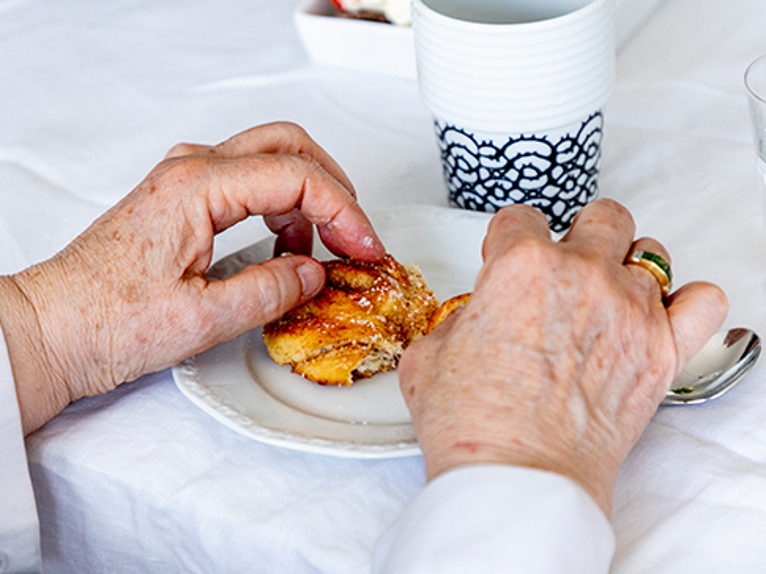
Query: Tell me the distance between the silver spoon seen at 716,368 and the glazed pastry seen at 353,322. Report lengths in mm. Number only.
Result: 131
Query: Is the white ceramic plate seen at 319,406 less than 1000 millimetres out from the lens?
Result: yes
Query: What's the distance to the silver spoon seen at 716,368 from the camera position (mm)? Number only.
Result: 559
